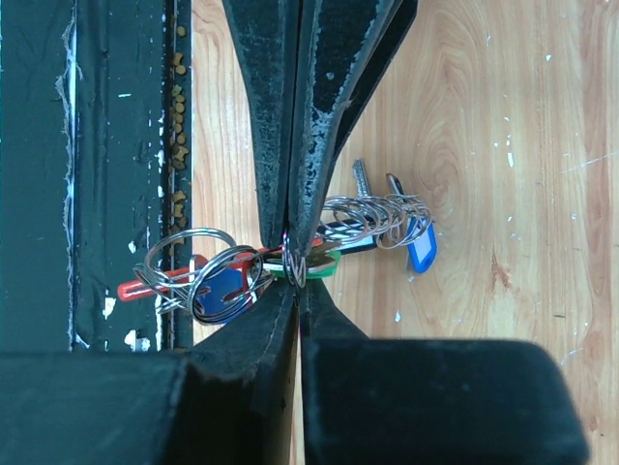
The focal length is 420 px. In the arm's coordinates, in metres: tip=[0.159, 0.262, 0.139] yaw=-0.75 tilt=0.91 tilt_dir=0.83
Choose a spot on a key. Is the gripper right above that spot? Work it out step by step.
Key: pixel (422, 249)
Spot straight below the gripper: (314, 263)
Offset right in the image ~ 0.068 m
Offset up in the image ~ 0.009 m
Image right, in the arm's axes = (cos(yaw), sin(yaw)) = (cos(-0.75), sin(-0.75)) = (0.732, -0.682)
Image up, in the arm's axes = (-sin(yaw), cos(yaw)) = (0.682, 0.732)
Move = offset right * image right + offset up * image up = 0.068 * (0.732, -0.682) + 0.009 * (0.682, 0.732) = (0.056, -0.040) m
Goal = tip + move = (0.159, 0.262) + (0.056, -0.040) = (0.215, 0.222) m
Distance to move = sqrt(0.056**2 + (-0.040)**2) = 0.069 m
Lined up (within 0.02 m)? 0.069 >= 0.02, so no
